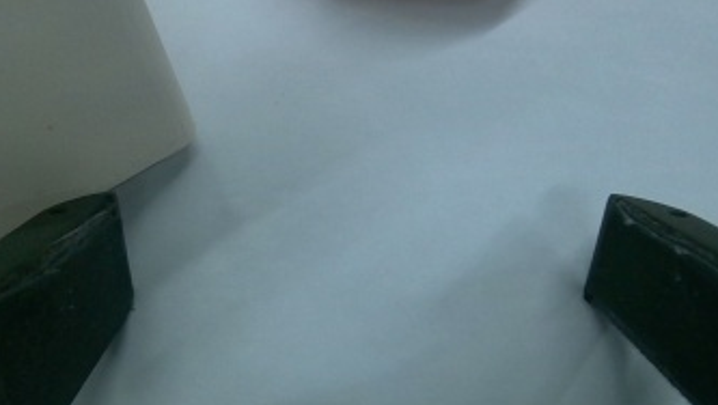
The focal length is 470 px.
- Distance (the spot at (x=499, y=390), the spot at (x=490, y=115)) (mm): 65
- distance camera to the spot at (x=563, y=82) (mm): 126
- lens-to-spot at (x=581, y=143) distance (mm): 118
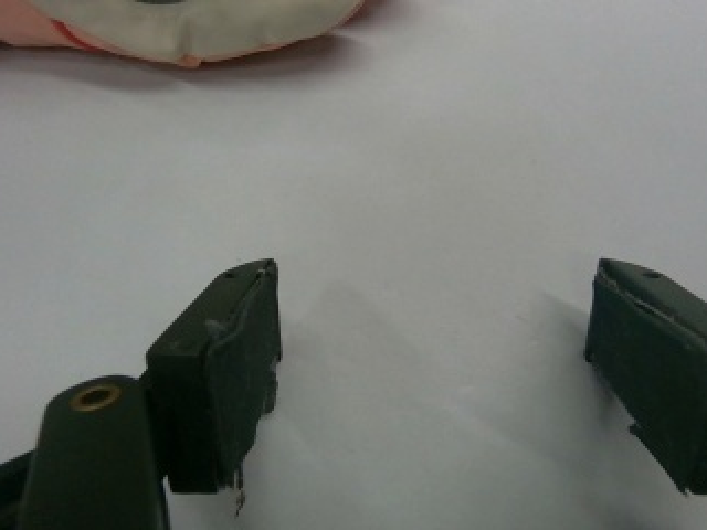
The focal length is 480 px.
- Distance (the spot at (x=69, y=29), the spot at (x=47, y=202)) (mm): 55
- distance camera to the spot at (x=674, y=40) (mm): 155
- lens-to-spot at (x=69, y=29) distance (mm): 151
